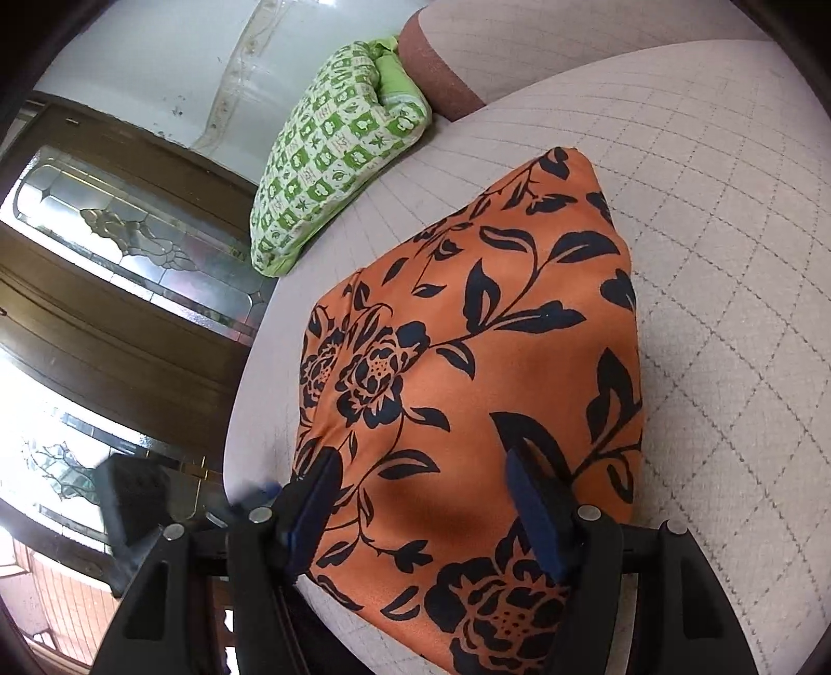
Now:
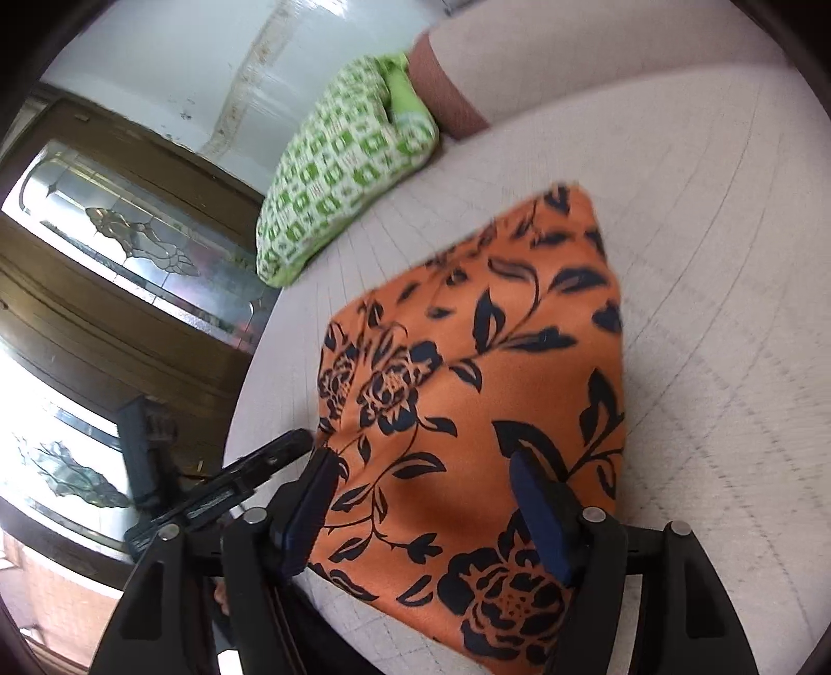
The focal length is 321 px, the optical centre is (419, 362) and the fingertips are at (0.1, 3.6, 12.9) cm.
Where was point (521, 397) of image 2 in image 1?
[520, 384]
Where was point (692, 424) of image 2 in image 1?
[716, 410]
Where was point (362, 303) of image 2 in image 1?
[348, 284]
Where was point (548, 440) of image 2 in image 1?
[549, 435]
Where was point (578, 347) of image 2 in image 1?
[585, 324]
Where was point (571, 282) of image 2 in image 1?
[574, 250]
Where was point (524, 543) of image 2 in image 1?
[524, 552]
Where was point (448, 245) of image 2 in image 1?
[439, 219]
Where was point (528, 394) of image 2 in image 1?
[528, 381]
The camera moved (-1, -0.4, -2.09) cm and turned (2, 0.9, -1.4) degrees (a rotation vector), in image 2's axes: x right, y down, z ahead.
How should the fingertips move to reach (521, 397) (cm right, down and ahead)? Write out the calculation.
In image 1: (520, 384)
Lens distortion: small
Without the rotation = (520, 384) rotated by (-2, -0.9, 1.4) degrees = (514, 398)
Disparity in x = 514 − 521 = -7 px, too small to triangulate
Depth ≈ 13.9 cm
Right of the camera ≈ 4.6 cm
Down from the camera ≈ 1.6 cm
Offset = (right, down, depth) − fingertips = (4.6, 1.6, 13.9) − (0.1, 3.6, 12.9) = (4.5, -2.0, 1.0) cm
Is that point where the fingertips would close? maybe
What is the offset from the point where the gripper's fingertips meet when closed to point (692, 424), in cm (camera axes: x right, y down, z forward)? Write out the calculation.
In image 1: (716, 410)
Lens distortion: too large to triangulate
Depth ≈ 10.9 cm
Right of the camera ≈ 13.0 cm
Down from the camera ≈ 3.0 cm
Offset = (right, down, depth) − fingertips = (13.0, 3.0, 10.9) − (0.1, 3.6, 12.9) = (12.9, -0.6, -2.0) cm
Is that point where the fingertips would close? no
